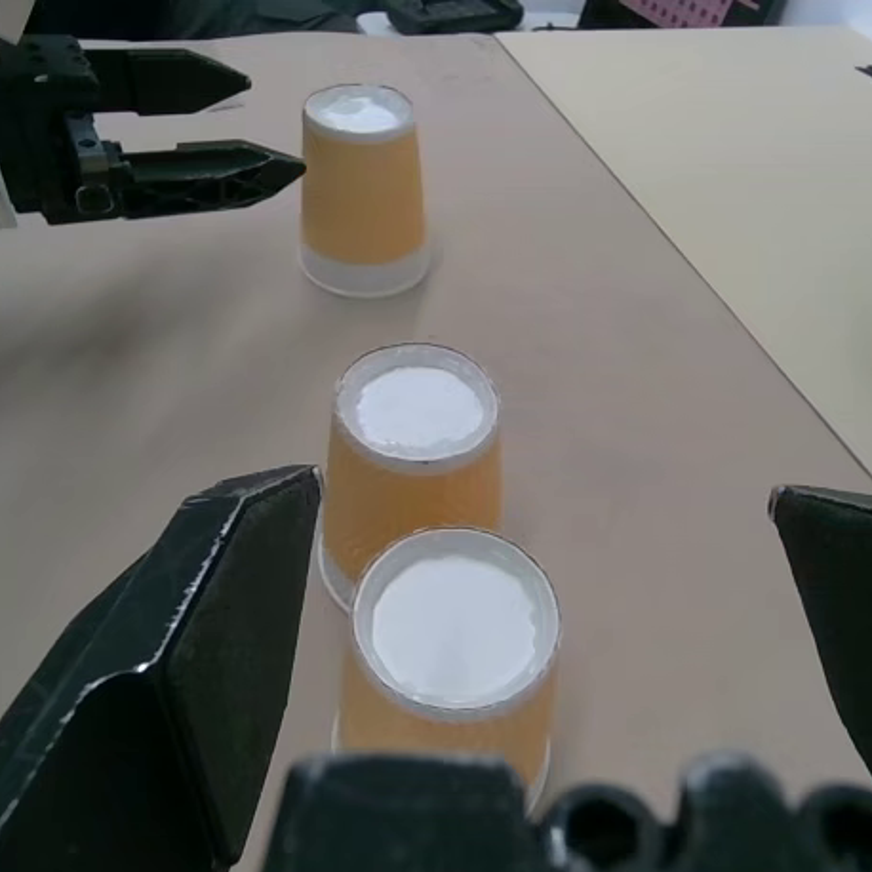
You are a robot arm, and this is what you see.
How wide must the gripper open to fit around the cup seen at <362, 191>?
6.0 centimetres
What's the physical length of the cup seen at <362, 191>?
10.2 centimetres
